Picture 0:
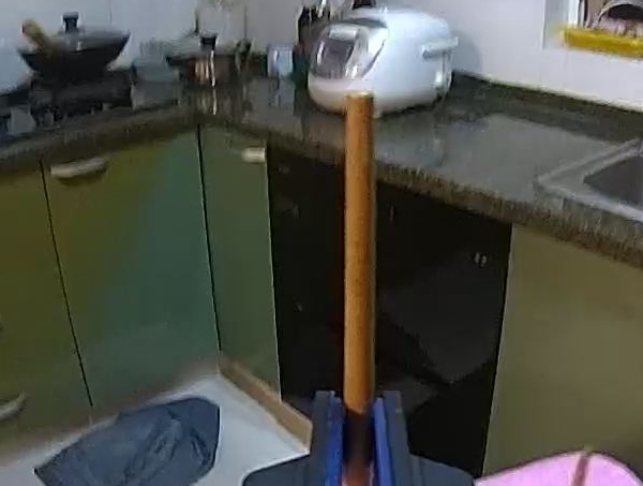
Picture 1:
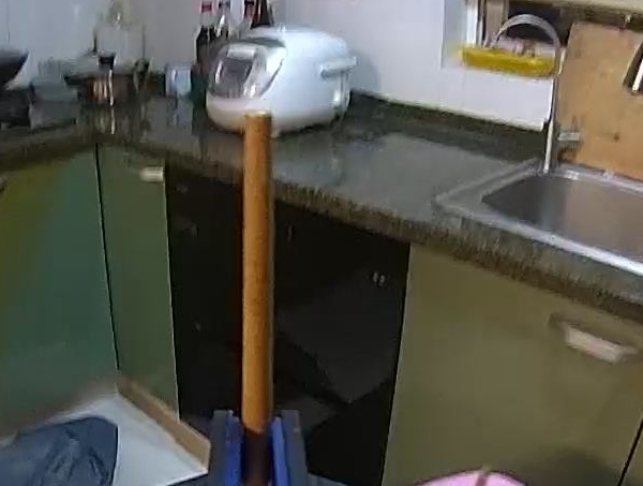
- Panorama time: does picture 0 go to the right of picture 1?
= no
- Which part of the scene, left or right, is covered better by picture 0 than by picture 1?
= left
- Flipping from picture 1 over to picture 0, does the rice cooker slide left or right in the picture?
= right
